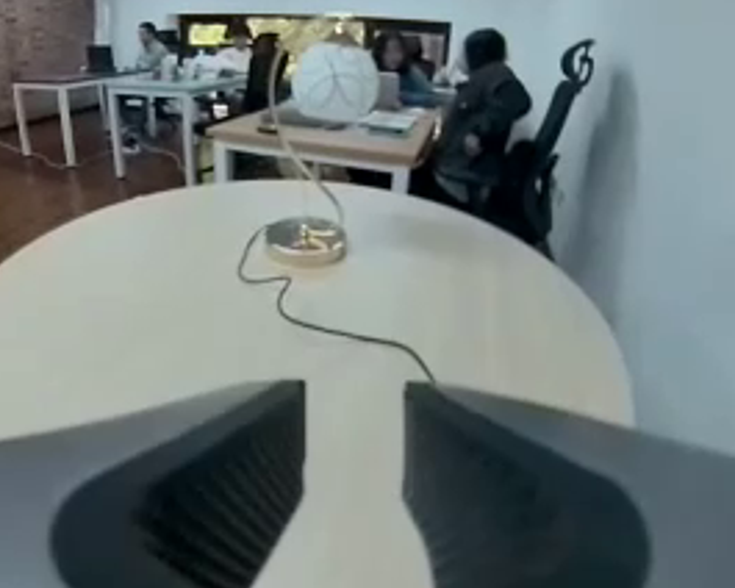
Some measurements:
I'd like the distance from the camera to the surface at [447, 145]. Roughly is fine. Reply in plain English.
The camera is 148 cm from the surface at [447, 145].
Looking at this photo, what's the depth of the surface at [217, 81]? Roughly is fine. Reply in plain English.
264 cm or so.
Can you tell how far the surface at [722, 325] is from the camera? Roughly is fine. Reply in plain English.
69 cm, roughly.
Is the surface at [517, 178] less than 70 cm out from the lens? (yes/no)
No
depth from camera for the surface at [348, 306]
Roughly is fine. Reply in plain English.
It's 60 cm away.
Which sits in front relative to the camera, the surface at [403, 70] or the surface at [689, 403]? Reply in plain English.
Pretty sure it's the surface at [689, 403].
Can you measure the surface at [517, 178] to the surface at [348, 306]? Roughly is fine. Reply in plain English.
I'd say 118 cm.
